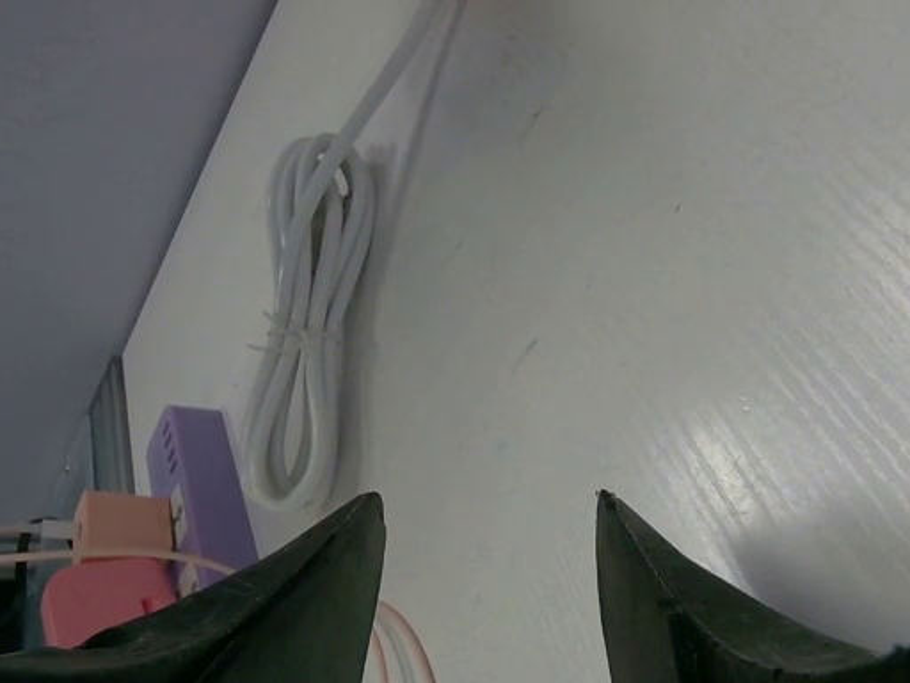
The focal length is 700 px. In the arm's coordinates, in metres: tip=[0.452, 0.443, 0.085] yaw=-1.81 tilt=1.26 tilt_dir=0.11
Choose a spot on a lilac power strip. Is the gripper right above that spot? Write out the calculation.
Lilac power strip: pixel (191, 466)
Spot straight below the gripper: (662, 528)
Error right in the picture ≈ -0.295 m
Error up in the picture ≈ 0.049 m
Picture right, in the arm's axes = (cos(yaw), sin(yaw)) = (cos(-1.81), sin(-1.81)) = (-0.237, -0.972)
Picture up, in the arm's axes = (-sin(yaw), cos(yaw)) = (0.972, -0.237)
Move = error right · picture right + error up · picture up = -0.295 · (-0.237, -0.972) + 0.049 · (0.972, -0.237) = (0.118, 0.275) m
Target = tip + move = (0.452, 0.443) + (0.118, 0.275) = (0.570, 0.718) m
Length of the move = √(0.118² + 0.275²) = 0.299 m
Lined up (within 0.02 m)? 0.299 ≥ 0.02, so no
